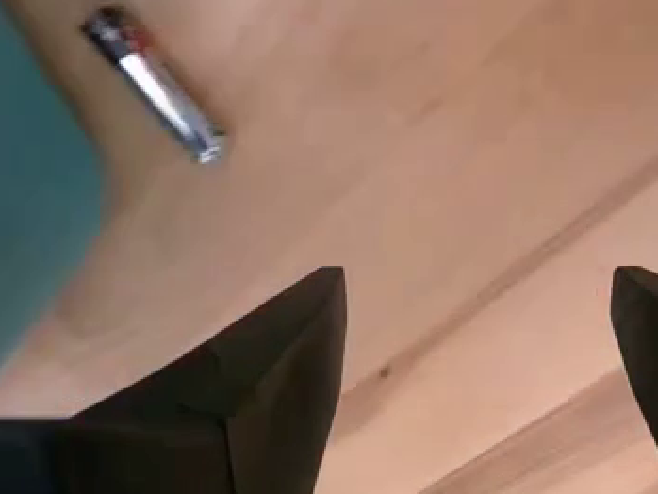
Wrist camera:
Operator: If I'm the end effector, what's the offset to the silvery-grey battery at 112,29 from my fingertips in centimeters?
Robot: 8.3 cm left, 4.2 cm up and 5.0 cm forward in the gripper frame.
